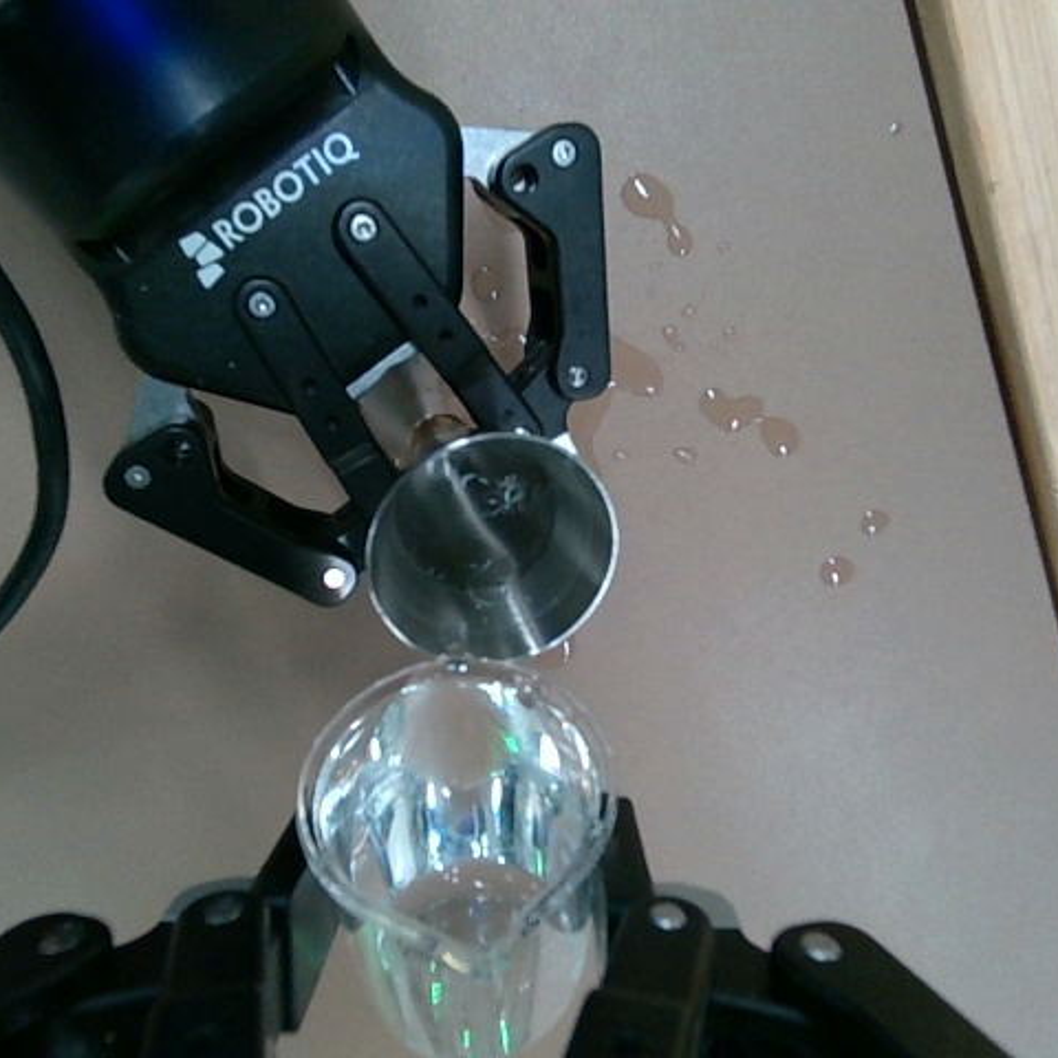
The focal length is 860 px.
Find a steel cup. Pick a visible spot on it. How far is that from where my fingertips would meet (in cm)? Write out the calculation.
Where the fingertips would meet: pixel (471, 843), depth ≈ 16.4 cm
Steel cup: pixel (490, 554), depth ≈ 15.7 cm
Forward = object depth - fingertip depth = 15.7 - 16.4 = -0.7 cm
Right of the fingertips ≈ 0.4 cm
Down from the fingertips ≈ -5.6 cm
Total distance = √(forward² + right² + down²) = √((-0.7)² + 0.4² + (-5.6)²) = 5.7 cm
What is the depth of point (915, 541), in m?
0.313
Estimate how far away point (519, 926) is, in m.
0.134
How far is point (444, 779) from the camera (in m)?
0.145
